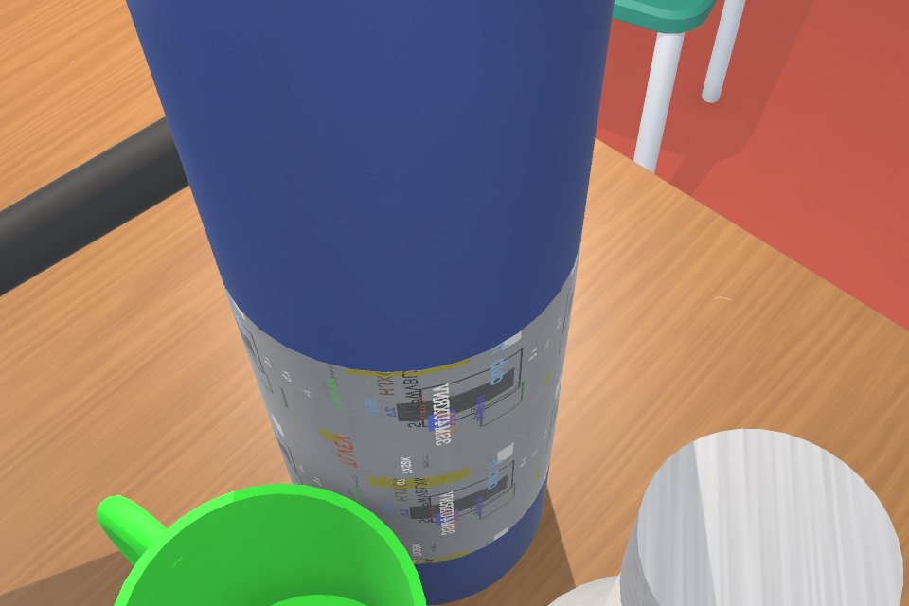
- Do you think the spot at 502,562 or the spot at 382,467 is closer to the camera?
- the spot at 382,467
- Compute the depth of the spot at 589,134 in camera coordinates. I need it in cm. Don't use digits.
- twenty centimetres
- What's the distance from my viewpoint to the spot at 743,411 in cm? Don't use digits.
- thirty-nine centimetres
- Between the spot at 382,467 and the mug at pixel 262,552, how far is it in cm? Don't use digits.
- seven centimetres
